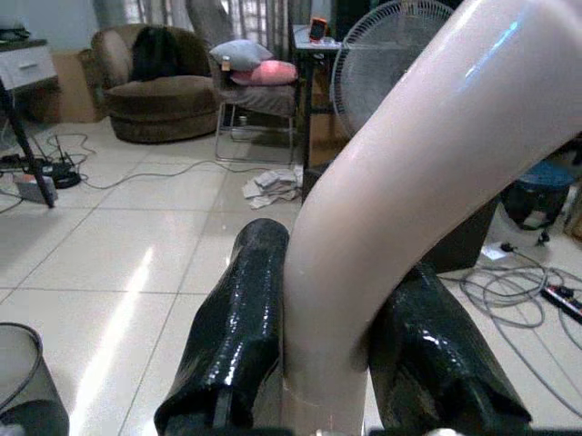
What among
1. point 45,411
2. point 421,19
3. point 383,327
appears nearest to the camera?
point 383,327

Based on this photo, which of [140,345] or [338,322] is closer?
[338,322]

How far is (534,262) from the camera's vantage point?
127.5 centimetres

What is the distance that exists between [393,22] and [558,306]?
95.2 centimetres

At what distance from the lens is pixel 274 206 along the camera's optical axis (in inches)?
62.90

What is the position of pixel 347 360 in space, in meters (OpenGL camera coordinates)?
(0.011, -0.029, -0.074)

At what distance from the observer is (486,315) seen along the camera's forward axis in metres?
1.072

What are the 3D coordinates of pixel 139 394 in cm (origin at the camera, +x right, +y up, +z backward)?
(-34.9, -41.7, -85.7)

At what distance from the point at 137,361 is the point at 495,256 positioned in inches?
45.67

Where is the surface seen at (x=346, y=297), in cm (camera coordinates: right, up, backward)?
(1.0, -1.5, -6.5)

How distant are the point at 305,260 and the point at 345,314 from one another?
0.040ft

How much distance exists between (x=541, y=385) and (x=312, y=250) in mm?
1090

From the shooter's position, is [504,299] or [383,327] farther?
[504,299]

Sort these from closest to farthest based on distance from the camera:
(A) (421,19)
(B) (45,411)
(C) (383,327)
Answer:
(C) (383,327) < (B) (45,411) < (A) (421,19)

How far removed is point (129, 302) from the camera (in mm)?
1099

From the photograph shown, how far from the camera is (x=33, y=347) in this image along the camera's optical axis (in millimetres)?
729

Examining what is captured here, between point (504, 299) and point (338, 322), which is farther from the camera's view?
point (504, 299)

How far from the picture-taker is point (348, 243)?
0.062 m

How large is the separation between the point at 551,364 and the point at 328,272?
1147mm

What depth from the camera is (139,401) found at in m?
0.845

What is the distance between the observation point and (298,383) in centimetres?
7.7

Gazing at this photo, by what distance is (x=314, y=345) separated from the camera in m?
0.072
